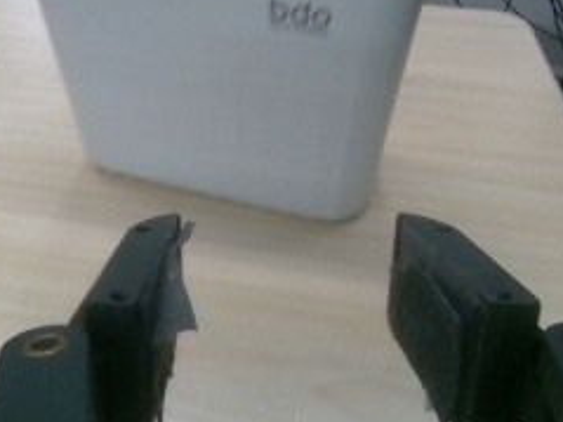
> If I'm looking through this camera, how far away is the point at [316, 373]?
about 183 millimetres
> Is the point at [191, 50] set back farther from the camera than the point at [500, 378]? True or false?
true
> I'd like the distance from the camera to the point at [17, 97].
about 297 millimetres
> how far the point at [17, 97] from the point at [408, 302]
about 286 millimetres
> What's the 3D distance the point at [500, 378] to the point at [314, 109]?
about 136 millimetres
